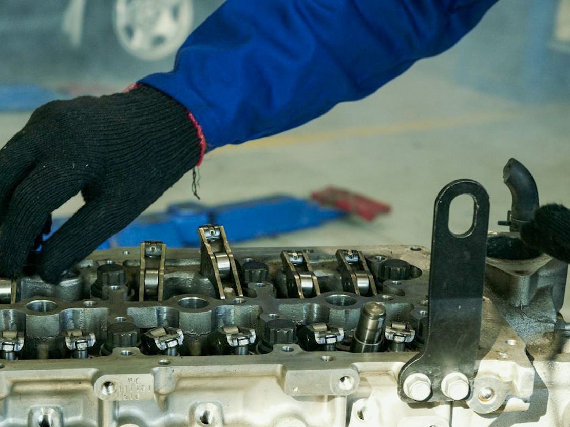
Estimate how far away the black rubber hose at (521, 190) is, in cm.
147.2
